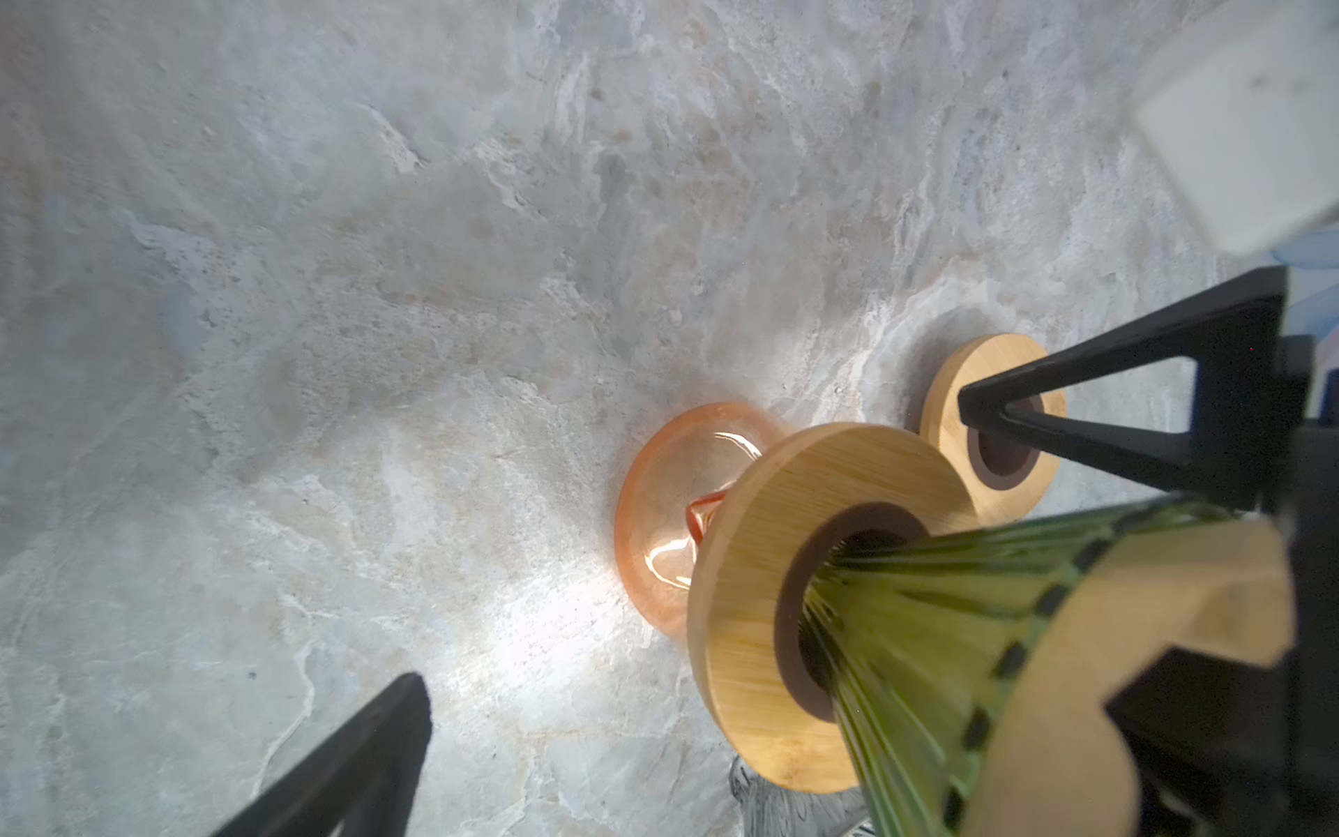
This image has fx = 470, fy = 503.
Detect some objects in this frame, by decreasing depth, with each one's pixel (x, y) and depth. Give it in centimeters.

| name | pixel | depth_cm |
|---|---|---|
| orange glass | [671, 491] | 21.9 |
| round wooden holder | [822, 486] | 12.6 |

